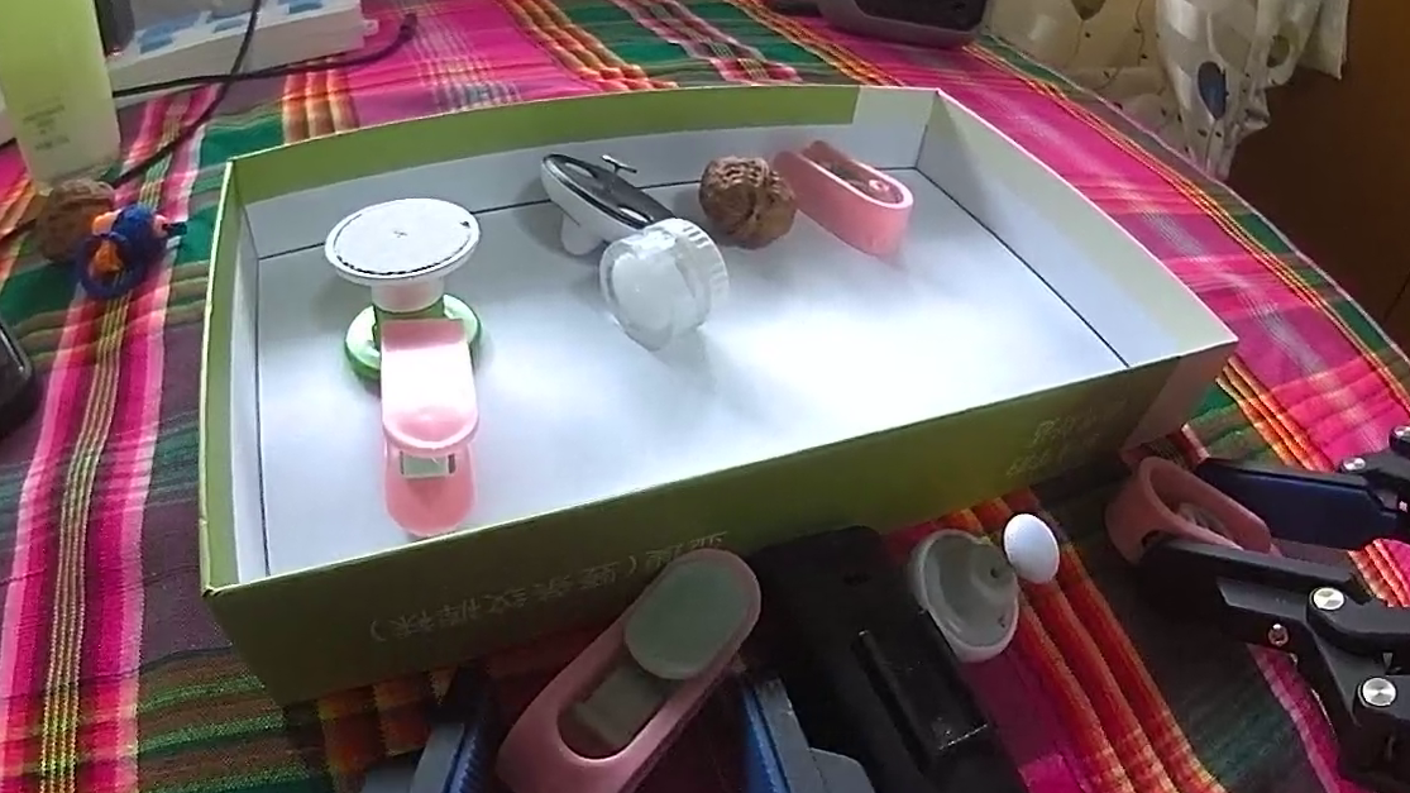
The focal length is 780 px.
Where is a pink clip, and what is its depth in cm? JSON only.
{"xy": [428, 367], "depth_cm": 14.4}
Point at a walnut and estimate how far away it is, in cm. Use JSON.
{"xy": [751, 206], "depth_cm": 20.3}
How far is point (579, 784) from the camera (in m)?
0.105
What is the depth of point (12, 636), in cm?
12.7
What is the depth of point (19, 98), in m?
0.211
